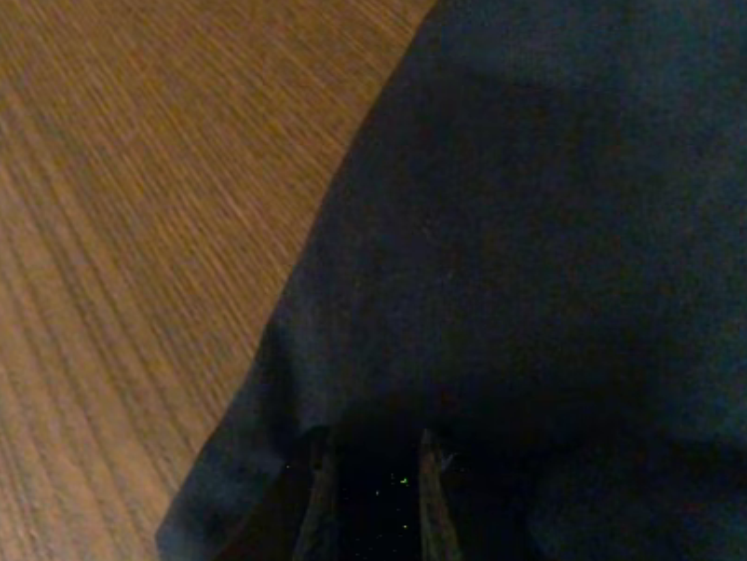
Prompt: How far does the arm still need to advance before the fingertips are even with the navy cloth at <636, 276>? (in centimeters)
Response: Roughly 3.5 cm.

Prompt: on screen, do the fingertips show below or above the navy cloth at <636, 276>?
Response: In the image, the fingertips are below the navy cloth at <636, 276>.

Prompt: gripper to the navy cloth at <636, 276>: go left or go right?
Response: For the navy cloth at <636, 276>, it's right.

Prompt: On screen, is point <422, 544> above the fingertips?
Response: No.

